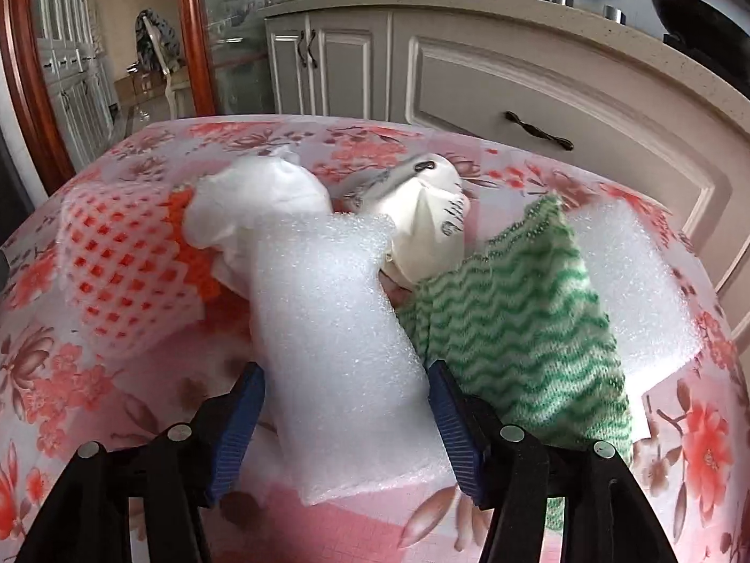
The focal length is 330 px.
Sweeping sideways from the photo's centre, which direction gets you to the crumpled white bag at pixel (258, 202) before you hit the edge, left or right?
1) left
2) right
1
Suppose a half-photo thumbnail must include the part of the crumpled white bag at pixel (258, 202). Which half, right or left, should it show?
1) left
2) right
1
